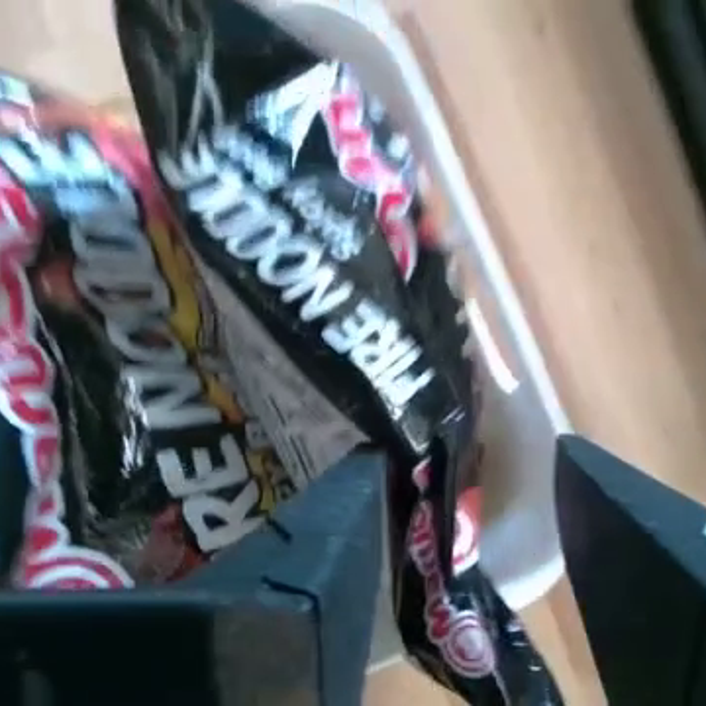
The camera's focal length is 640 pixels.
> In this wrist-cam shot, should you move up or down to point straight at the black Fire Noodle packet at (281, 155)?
up
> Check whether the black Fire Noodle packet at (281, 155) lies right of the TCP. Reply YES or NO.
NO
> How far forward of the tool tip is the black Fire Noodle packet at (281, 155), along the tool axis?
1.3 cm
